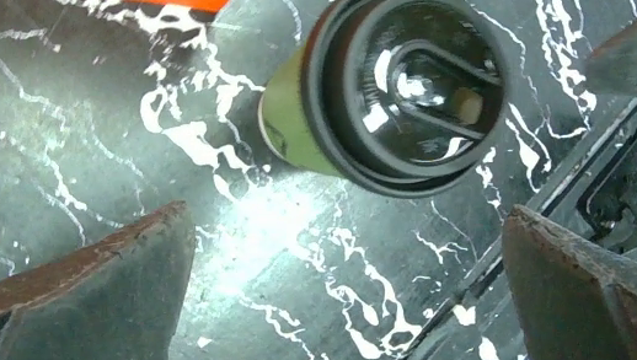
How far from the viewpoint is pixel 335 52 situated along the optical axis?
190mm

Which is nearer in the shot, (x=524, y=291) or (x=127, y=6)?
(x=524, y=291)

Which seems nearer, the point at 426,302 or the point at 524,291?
the point at 524,291

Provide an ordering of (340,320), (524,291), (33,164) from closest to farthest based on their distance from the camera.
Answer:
(524,291), (33,164), (340,320)

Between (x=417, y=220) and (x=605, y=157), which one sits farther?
(x=605, y=157)

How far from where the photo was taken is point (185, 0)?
273 mm

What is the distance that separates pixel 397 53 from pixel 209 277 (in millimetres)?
165

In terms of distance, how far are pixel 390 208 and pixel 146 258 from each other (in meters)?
0.23

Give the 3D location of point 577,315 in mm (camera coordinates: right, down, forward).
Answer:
(49, 26, 99)

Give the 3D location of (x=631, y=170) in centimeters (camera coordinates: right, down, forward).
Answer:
(25.5, -0.8, 41.3)

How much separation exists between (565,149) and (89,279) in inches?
14.83

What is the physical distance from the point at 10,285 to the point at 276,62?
0.23 m

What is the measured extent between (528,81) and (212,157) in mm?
237

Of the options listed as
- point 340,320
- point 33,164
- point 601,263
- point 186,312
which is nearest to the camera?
point 601,263

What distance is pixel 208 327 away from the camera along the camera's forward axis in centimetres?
29.1

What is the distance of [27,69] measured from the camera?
0.26 m

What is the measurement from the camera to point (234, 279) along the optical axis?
0.30 meters

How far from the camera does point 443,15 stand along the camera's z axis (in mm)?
196

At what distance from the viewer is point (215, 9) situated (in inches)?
11.26

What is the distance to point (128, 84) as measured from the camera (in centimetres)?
27.5

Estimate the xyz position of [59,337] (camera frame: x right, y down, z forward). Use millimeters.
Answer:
(-40, 24, 87)

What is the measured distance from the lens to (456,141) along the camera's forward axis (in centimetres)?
20.0

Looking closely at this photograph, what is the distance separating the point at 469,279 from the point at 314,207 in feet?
0.41
